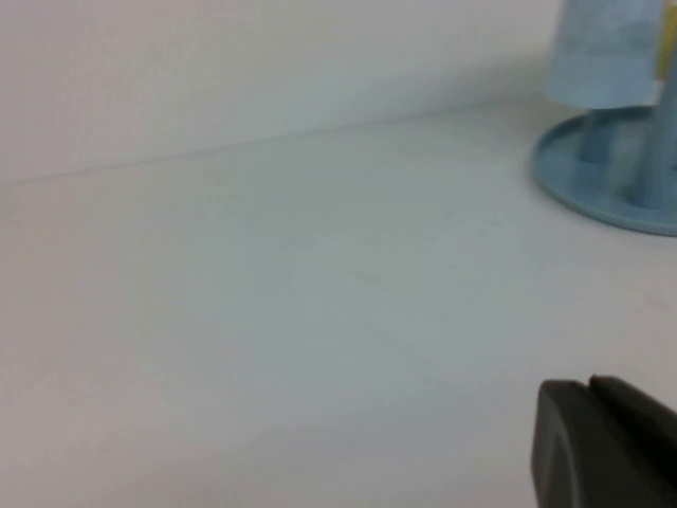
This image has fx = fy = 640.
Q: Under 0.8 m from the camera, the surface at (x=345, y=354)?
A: yes
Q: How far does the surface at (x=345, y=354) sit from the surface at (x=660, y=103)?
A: 0.273 m
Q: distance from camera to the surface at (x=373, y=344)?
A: 0.377 m
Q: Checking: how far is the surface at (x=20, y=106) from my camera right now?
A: 0.555 m
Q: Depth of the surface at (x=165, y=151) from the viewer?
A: 0.609 m
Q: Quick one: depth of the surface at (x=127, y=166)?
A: 0.596 m
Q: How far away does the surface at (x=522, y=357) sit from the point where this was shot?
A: 0.359 m
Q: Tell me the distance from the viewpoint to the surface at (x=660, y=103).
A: 0.436 m
